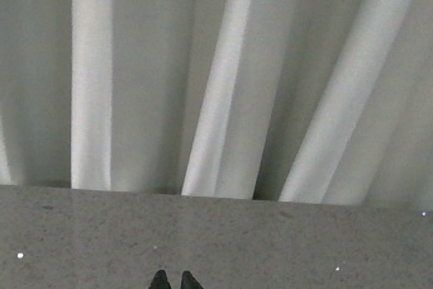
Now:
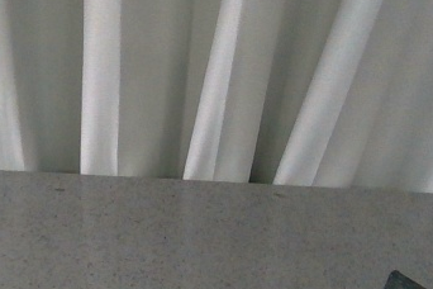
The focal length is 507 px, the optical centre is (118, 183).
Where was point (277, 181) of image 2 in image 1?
[284, 198]
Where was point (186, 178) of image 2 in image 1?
[185, 193]
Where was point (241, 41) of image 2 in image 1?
[246, 50]
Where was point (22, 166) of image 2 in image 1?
[8, 179]
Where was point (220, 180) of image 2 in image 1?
[222, 196]
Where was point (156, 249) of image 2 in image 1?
[149, 279]
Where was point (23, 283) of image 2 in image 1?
out of view
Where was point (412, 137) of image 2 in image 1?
[432, 152]
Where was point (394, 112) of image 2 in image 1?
[413, 126]
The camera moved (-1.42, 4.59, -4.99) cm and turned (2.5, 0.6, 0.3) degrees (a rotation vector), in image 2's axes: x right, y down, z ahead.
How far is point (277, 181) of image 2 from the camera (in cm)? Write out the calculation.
In image 1: (284, 198)
Lens distortion: small
Without the rotation = (284, 198) rotated by (-2.5, -0.6, -0.3) degrees = (279, 219)
Disparity in y = 219 - 181 = 38 px
Pixels from centre = 219 - 183 = 36 px
Depth = (focal length * move down - pixels from centre * move ahead) / disparity = (507 * 4.59 - 36 * (-4.99)) / 38 = (2327.13 - (-179.64)) / 38 = 2506.77 / 38 = 66.0 cm
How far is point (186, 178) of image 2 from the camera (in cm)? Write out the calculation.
In image 1: (185, 193)
Lens distortion: small
Without the rotation = (185, 193) rotated by (-2.5, -0.6, -0.3) degrees = (180, 215)
Disparity in y = 215 - 178 = 37 px
Pixels from centre = 215 - 183 = 32 px
Depth = (focal length * move down - pixels from centre * move ahead) / disparity = (507 * 4.59 - 32 * (-4.99)) / 37 = (2327.13 - (-159.68)) / 37 = 2486.81 / 37 = 67.2 cm
